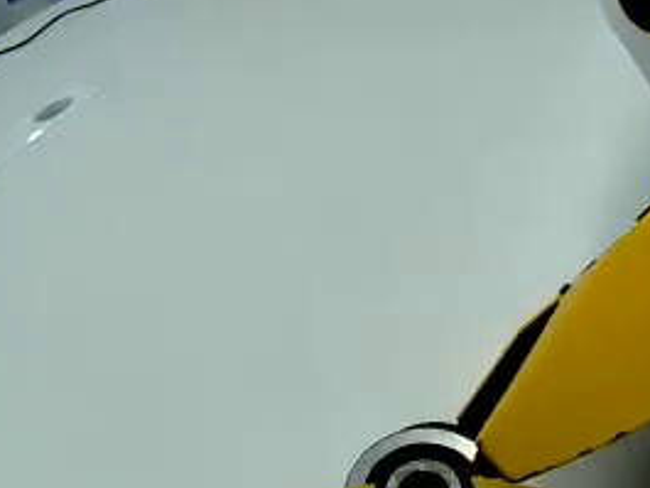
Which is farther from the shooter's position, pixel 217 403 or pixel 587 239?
pixel 587 239

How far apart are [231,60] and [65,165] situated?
0.15m

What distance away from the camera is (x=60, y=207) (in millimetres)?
286

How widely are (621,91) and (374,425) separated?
0.26m

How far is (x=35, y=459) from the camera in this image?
0.17m

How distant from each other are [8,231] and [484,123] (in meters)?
0.29

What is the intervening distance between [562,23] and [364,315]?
1.060 ft

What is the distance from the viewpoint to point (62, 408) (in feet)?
0.60

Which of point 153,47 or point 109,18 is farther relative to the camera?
point 109,18

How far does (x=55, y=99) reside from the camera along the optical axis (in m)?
0.43

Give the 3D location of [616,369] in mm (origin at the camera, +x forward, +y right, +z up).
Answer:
(79, 51, -22)

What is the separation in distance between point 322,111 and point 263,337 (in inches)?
6.40

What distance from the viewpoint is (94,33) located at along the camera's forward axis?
575mm

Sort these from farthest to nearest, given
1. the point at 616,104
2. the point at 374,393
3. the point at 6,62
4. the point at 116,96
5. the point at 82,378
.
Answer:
the point at 6,62 > the point at 116,96 > the point at 616,104 > the point at 82,378 > the point at 374,393

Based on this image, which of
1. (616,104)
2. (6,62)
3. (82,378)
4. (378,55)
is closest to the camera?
(82,378)

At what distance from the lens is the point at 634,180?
21.6 centimetres

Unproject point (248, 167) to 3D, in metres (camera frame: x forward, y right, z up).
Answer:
(0.274, -0.041, 0.040)

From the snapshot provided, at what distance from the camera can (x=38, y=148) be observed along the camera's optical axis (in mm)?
356

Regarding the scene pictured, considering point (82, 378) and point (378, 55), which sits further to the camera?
point (378, 55)

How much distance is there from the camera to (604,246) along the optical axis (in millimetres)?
190

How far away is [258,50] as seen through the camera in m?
0.40

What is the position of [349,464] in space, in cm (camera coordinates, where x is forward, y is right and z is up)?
(14.8, 0.6, -6.7)
